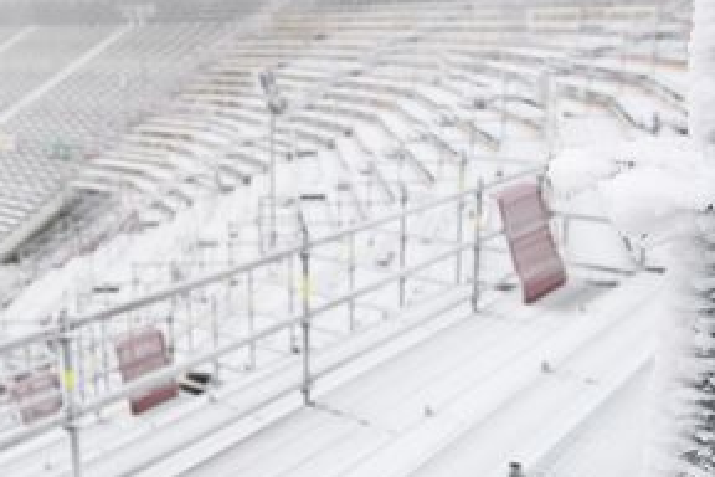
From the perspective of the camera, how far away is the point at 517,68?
626 inches

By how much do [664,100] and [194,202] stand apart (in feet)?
35.0

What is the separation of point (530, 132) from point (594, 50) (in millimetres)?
3346

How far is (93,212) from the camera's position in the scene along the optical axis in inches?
955

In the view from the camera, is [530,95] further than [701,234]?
Yes

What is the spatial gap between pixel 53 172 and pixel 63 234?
4606 mm

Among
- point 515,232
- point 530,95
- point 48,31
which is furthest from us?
point 48,31

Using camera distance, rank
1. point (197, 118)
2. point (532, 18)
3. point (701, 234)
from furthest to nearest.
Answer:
point (197, 118), point (532, 18), point (701, 234)

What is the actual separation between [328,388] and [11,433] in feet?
6.52

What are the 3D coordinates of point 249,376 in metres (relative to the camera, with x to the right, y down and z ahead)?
(-0.67, 0.84, 5.14)

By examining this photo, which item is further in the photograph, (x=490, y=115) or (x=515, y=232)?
(x=490, y=115)

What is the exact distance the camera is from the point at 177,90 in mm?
31053

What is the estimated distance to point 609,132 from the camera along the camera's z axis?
392 inches

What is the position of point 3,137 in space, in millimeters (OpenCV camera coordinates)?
(-13189, -3806, 30151)

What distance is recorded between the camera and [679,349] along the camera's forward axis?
115cm

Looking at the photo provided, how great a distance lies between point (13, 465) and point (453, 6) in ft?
79.7

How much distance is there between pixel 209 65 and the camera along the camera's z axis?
32.5 m

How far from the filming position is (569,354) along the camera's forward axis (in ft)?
16.7

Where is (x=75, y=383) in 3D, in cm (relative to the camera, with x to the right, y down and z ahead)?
(-125, 65, 361)

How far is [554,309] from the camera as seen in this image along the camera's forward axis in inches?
243

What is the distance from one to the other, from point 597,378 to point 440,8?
23690 millimetres

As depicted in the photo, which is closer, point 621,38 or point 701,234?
point 701,234

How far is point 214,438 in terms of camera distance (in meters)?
4.20
